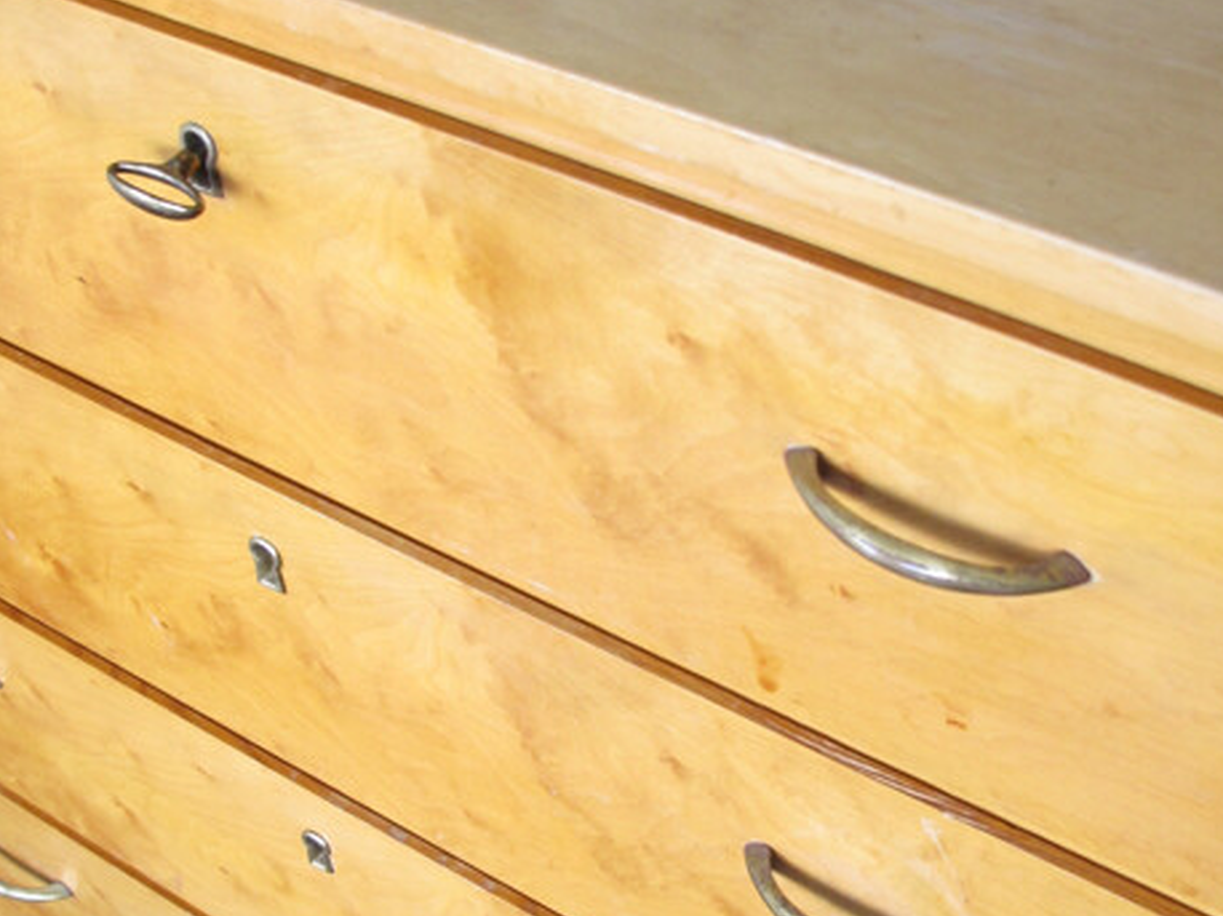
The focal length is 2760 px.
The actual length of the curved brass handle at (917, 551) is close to 108 millimetres.
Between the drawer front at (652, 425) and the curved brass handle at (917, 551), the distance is 115 millimetres.
